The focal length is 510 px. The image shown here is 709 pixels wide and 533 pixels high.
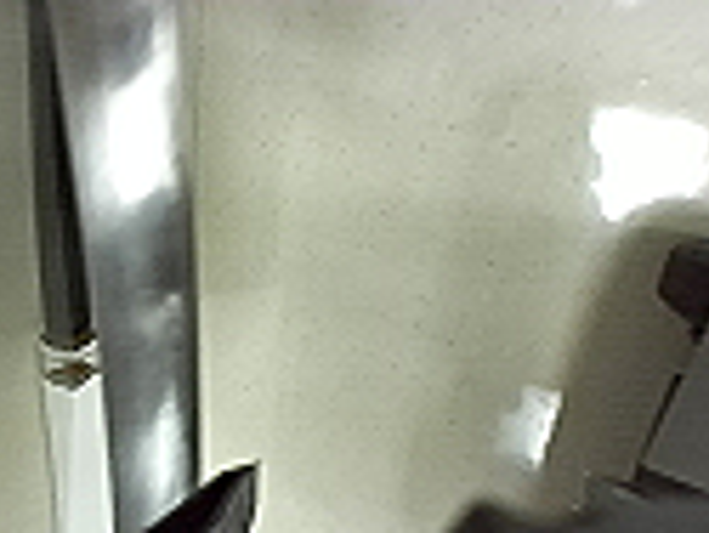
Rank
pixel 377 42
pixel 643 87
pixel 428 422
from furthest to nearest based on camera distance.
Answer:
pixel 428 422 → pixel 377 42 → pixel 643 87

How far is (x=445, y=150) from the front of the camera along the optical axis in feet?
2.180

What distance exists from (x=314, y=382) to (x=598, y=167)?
20.09 inches

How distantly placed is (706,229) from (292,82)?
0.541 meters

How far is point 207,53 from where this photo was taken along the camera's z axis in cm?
73.0

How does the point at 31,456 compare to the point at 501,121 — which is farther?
the point at 31,456

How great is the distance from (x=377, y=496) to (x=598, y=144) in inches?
23.93

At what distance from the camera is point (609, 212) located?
0.618m

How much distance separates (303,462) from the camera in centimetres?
86.8

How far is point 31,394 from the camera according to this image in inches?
30.49

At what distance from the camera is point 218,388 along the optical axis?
882mm

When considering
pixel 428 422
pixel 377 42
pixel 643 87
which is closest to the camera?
pixel 643 87

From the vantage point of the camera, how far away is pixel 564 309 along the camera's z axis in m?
0.656

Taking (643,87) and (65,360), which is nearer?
(643,87)

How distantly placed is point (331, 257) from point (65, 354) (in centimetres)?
41.7

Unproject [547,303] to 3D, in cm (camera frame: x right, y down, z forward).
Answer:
(24.6, 4.7, 66.2)

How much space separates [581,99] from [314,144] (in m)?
0.341

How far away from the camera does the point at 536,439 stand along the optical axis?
712mm

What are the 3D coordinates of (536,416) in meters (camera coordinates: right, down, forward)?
(0.246, 0.205, 0.704)

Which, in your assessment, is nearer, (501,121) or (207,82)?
(501,121)

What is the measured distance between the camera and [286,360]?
32.72 inches

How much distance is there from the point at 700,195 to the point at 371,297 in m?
0.417

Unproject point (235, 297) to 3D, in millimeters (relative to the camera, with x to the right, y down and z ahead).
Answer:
(-191, 50, 817)
